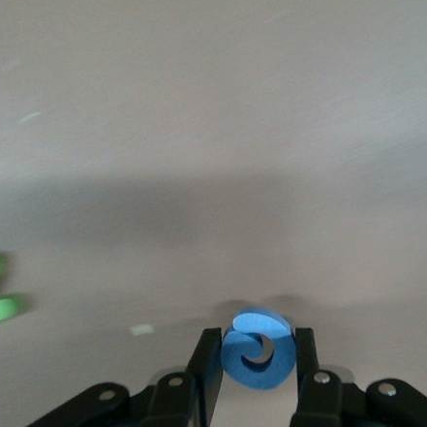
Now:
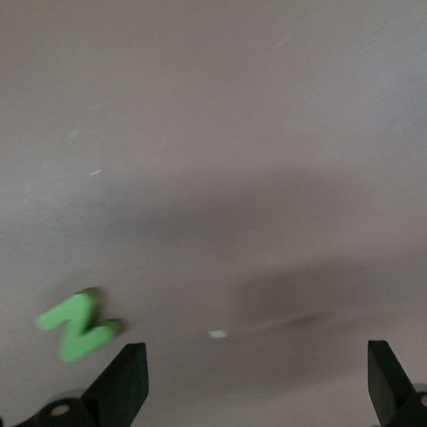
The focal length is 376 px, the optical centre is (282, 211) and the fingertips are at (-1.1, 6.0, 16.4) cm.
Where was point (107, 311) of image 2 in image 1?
[12, 283]
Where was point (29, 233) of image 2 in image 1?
out of view
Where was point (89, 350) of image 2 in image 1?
out of view
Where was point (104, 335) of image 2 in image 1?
[0, 311]
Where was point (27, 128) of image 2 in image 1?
out of view
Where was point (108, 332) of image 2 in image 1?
[7, 308]
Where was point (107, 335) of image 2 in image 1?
[5, 312]
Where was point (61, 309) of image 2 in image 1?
out of view
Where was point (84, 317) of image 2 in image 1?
out of view
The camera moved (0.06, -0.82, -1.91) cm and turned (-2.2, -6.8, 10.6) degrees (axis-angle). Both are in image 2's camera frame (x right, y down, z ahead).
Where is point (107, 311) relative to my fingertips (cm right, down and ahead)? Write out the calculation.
Same point in image 1: (12, 283)
Lens distortion: small, but the parallax is too slight for a reliable depth
Depth ≈ 20.1 cm
Right of the camera = (x - centre x) × depth / focal length = (107 - 282) × 20.1 / 376 = -9.4 cm
Down from the camera = (y - centre y) × depth / focal length = (311 - 211) × 20.1 / 376 = 5.3 cm
Offset = (right, down, depth) - fingertips = (-9.4, 5.3, 20.1) - (-1.1, 6.0, 16.4) = (-8.3, -0.7, 3.7) cm
Between the fingers? no
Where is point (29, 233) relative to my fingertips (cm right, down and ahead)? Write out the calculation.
Same point in image 1: out of view, so can't triangulate
Depth ≈ 19.7 cm
Right of the camera ≈ -13.4 cm
Down from the camera ≈ 1.2 cm
Offset = (right, down, depth) - fingertips = (-13.4, 1.2, 19.7) - (-1.1, 6.0, 16.4) = (-12.3, -4.8, 3.3) cm
Between the fingers? no
